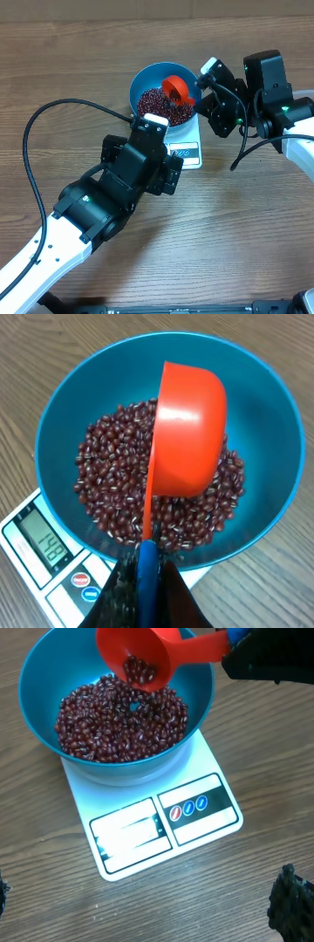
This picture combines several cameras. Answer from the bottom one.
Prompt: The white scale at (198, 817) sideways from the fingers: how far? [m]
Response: right: 0.056 metres

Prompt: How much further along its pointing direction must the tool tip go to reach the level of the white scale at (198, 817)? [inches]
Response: about 6.8 inches

